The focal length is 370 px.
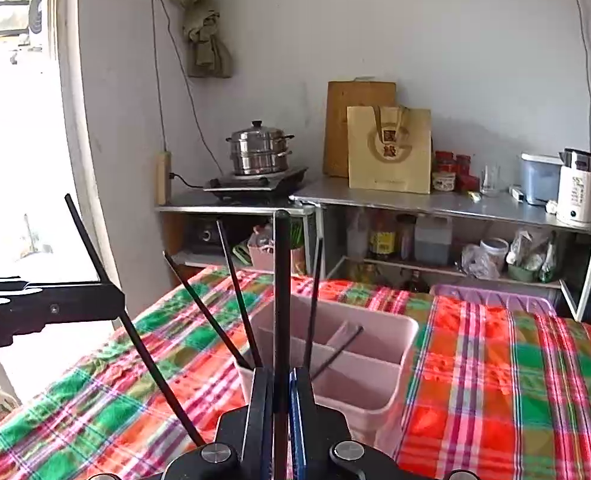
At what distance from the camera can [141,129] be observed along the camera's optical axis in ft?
4.64

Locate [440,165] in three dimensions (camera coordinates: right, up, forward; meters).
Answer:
(0.592, 0.317, 1.412)

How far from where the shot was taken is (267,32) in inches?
62.32

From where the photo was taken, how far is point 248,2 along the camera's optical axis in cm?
155.3

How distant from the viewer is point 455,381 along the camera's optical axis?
0.41 meters

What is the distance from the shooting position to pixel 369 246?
62.58 inches

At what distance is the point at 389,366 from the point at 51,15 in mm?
1627

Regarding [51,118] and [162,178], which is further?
[162,178]

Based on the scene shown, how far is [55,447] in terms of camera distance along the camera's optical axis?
31.8 centimetres

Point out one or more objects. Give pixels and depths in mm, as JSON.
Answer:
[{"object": "basket", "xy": [363, 365], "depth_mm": 295}, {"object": "black chopstick", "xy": [281, 305], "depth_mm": 105}]

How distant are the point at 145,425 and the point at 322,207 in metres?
1.03

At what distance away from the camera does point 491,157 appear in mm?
1374

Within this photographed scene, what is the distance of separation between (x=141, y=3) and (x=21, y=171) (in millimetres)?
2543

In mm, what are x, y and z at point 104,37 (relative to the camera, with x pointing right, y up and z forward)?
(-737, 840, 1168)

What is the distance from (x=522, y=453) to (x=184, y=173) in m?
1.68

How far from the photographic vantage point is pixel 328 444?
0.08m

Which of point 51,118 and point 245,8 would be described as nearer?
point 51,118

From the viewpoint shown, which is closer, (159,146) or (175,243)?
(159,146)
